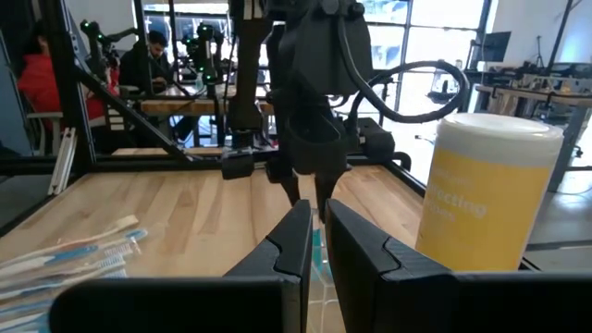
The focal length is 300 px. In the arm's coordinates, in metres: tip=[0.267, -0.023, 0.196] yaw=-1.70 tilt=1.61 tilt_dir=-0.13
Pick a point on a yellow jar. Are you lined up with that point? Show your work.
Yellow jar: pixel (486, 189)
Going straight down, the gripper lands: below the picture
Error right in the picture ≈ 0.165 m
Error up in the picture ≈ 0.152 m
Picture right, in the arm's axes = (cos(yaw), sin(yaw)) = (cos(-1.70), sin(-1.70)) = (-0.129, -0.992)
Picture up, in the arm's axes = (-sin(yaw), cos(yaw)) = (0.992, -0.129)
Move = error right · picture right + error up · picture up = 0.165 · (-0.129, -0.992) + 0.152 · (0.992, -0.129) = (0.129, -0.183) m
Target = tip + move = (0.267, -0.023) + (0.129, -0.183) = (0.396, -0.206) m
Length of the move = √(0.129² + (-0.183)²) = 0.224 m
Lined up (within 0.02 m)? 0.224 ≥ 0.02, so no
